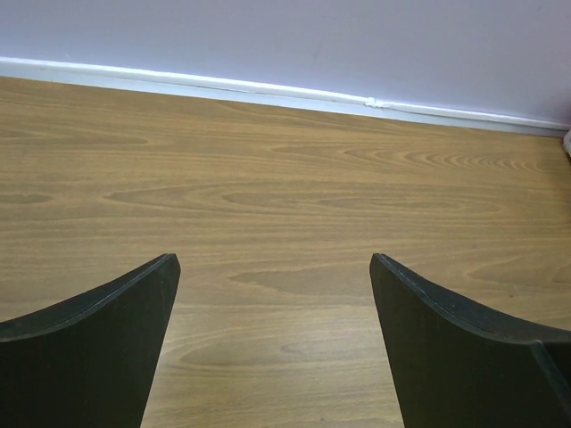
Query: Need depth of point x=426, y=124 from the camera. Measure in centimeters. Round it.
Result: ~53 cm
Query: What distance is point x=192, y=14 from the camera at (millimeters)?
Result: ~383 mm
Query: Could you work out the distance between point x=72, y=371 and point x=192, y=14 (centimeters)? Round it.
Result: ~40 cm
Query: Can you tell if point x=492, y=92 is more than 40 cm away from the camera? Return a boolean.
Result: true
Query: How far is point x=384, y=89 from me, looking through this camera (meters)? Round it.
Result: ~0.51 m
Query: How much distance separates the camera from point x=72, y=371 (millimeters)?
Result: ~78 mm
